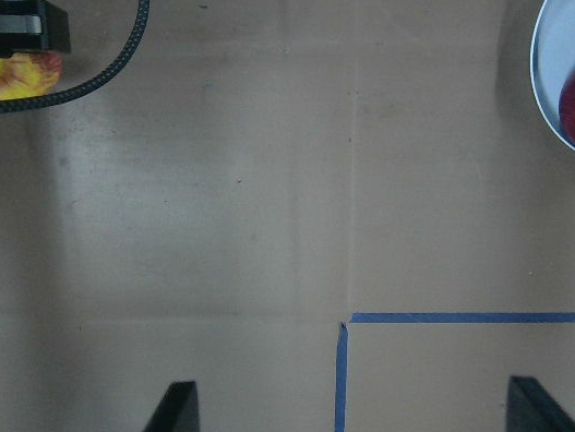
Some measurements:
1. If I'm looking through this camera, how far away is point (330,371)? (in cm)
48.0 cm
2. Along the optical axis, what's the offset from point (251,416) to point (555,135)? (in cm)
-9.5 cm
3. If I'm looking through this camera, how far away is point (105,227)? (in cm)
44.9 cm
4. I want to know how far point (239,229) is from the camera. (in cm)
44.3 cm
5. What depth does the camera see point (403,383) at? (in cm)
48.1 cm
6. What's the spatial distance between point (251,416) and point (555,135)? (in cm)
37.9 cm
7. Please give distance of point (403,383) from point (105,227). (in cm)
31.0 cm
